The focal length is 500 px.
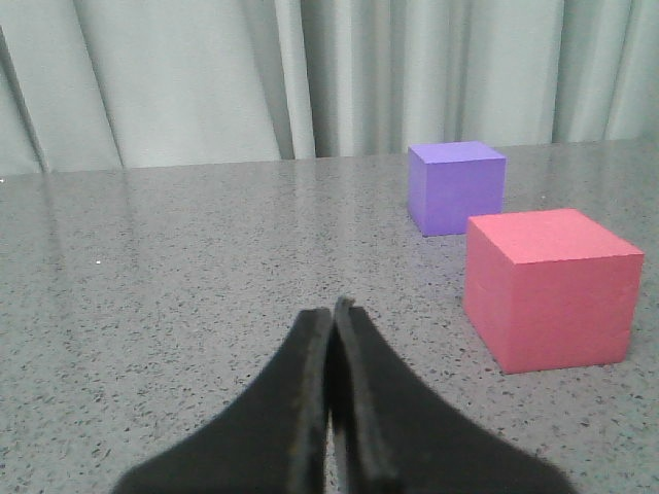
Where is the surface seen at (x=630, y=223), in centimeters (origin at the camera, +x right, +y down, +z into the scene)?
(23.7, 0.0, 40.2)

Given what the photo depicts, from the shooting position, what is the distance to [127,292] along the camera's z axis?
335mm

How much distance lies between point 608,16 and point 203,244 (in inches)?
21.39

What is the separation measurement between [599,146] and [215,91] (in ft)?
1.561

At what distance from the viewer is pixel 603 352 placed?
240 millimetres

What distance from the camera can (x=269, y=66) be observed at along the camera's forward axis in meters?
0.626

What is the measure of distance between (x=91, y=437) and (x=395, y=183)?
0.379 meters

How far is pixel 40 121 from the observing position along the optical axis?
60.1 centimetres

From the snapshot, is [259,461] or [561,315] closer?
[259,461]

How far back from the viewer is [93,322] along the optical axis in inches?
11.92

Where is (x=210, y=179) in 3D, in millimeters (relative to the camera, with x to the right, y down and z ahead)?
(-136, -51, 575)

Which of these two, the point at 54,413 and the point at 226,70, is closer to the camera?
the point at 54,413

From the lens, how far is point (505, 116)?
65.6cm

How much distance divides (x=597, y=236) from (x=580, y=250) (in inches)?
0.82

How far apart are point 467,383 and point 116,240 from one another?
31.0 centimetres

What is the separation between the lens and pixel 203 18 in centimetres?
58.1

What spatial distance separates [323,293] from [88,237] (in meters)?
0.231

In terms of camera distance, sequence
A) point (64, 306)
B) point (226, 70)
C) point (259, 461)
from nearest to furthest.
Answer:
point (259, 461) < point (64, 306) < point (226, 70)

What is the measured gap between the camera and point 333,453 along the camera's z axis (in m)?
0.196

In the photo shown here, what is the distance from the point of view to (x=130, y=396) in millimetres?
239

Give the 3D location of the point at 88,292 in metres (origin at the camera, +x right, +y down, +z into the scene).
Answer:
(-0.161, 0.046, 0.338)

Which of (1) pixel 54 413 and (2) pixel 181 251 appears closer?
(1) pixel 54 413

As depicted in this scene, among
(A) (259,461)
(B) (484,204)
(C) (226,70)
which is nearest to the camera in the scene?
(A) (259,461)
